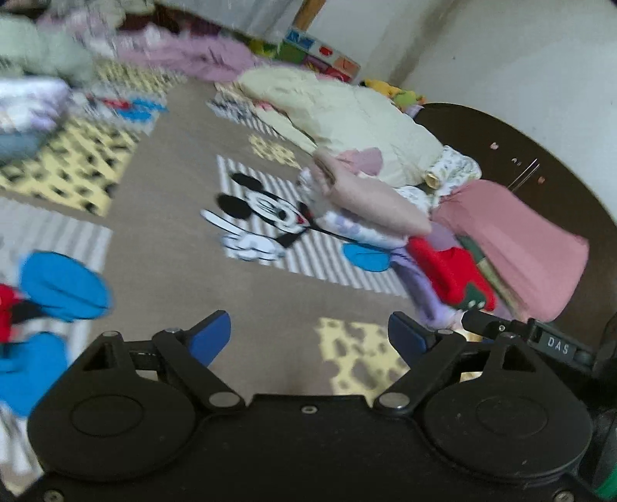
the cartoon-mouse rug at [266, 216] to the spot at [208, 220] depth separation: 86mm
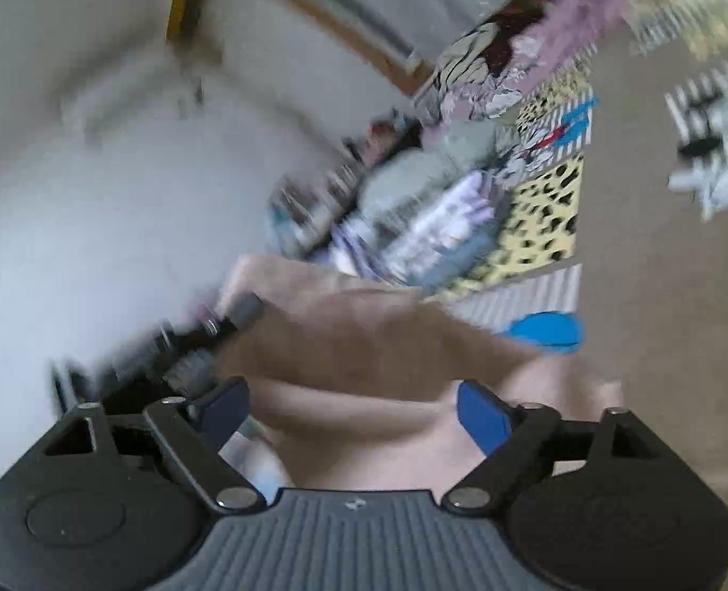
the spot at [288, 57] to the cartoon-mouse rug at [624, 261] depth separation: 1723mm
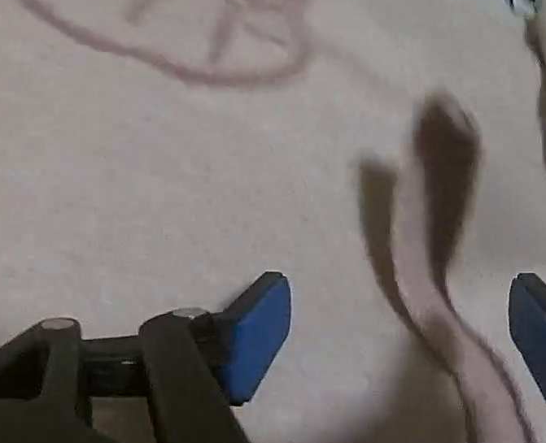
the spot at [206, 125] to the spot at [80, 226] depth separation: 39mm
